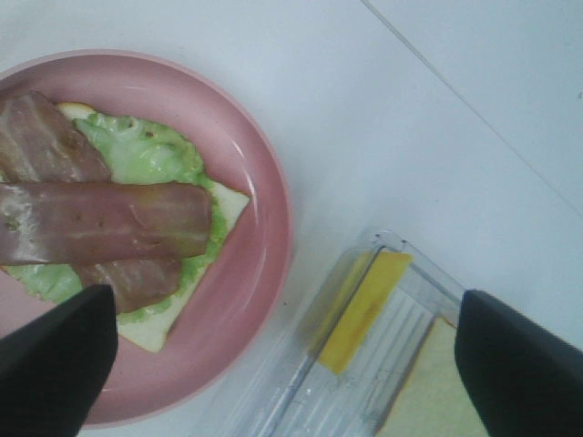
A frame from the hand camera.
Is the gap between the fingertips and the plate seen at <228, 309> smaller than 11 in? Yes.
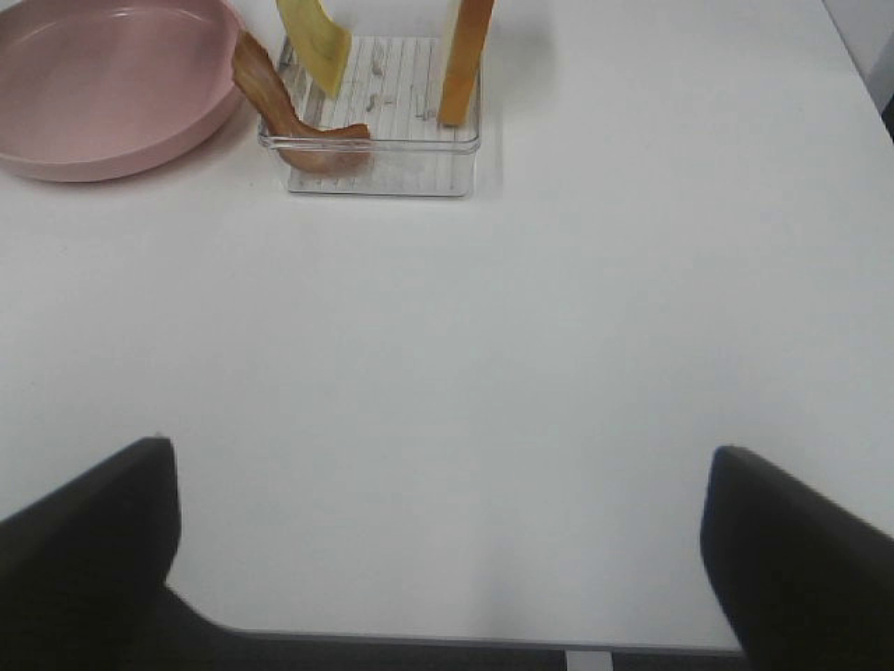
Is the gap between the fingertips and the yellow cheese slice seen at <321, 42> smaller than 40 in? Yes.
